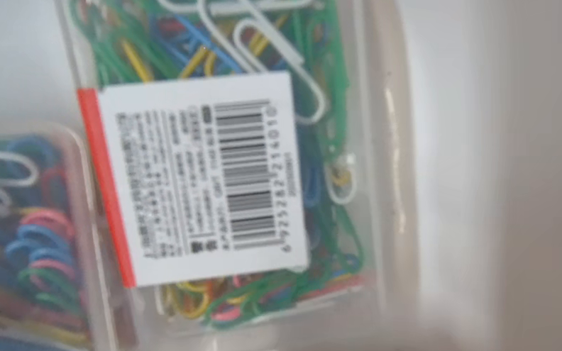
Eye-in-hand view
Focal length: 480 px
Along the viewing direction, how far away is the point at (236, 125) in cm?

8.8

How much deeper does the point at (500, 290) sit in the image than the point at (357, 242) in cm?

2.1

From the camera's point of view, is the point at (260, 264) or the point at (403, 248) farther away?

point at (403, 248)

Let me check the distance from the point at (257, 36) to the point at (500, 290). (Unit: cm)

8.8

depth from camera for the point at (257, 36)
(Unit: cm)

9.1

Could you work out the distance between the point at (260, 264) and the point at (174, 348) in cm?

2.7

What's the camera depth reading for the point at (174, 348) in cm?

9.9

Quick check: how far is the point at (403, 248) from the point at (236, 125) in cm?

5.3

